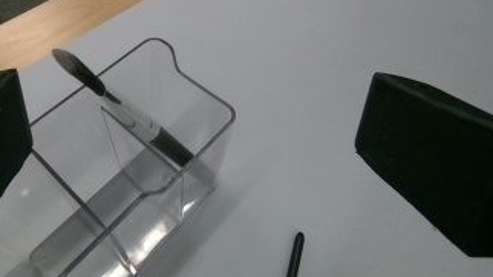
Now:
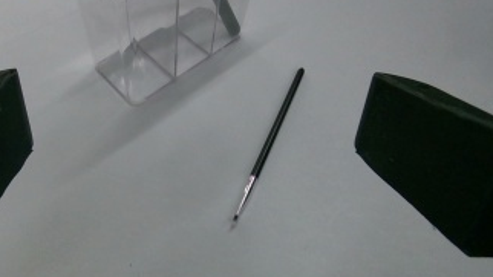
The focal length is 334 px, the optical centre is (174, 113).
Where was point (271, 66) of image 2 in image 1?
[261, 230]
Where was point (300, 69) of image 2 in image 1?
[299, 234]
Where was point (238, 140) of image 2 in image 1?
out of view
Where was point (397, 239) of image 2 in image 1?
out of view
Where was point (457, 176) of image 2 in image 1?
on the gripper
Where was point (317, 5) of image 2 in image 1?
[309, 115]
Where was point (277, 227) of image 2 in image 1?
out of view
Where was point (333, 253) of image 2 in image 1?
out of view
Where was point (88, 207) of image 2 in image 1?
out of view
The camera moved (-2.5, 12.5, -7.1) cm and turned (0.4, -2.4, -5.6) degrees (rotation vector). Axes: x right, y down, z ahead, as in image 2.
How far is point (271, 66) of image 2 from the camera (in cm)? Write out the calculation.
In image 1: (261, 230)
Lens distortion: small
Corrected for the turn = (261, 230) rotated by (-0.4, 2.4, 5.6) degrees = (264, 243)
Shift in y = 243 − 66 = 177 px
Pixels from centre = 243 − 113 = 130 px
Depth = (focal length × move down − pixels from centre × move ahead) ÷ shift = (334 × 12.5 − 130 × (-7.1)) ÷ 177 = (4175 − (-923)) ÷ 177 = 5098 ÷ 177 = 28.8 cm
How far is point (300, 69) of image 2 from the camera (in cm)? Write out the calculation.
In image 1: (299, 234)
Lens distortion: small
Corrected for the turn = (299, 234) rotated by (-0.4, 2.4, 5.6) degrees = (303, 251)
Shift in y = 251 − 69 = 182 px
Pixels from centre = 251 − 113 = 138 px
Depth = (focal length × move down − pixels from centre × move ahead) ÷ shift = (334 × 12.5 − 138 × (-7.1)) ÷ 182 = (4175 − (-979.8)) ÷ 182 = 5154.8 ÷ 182 = 28.3 cm
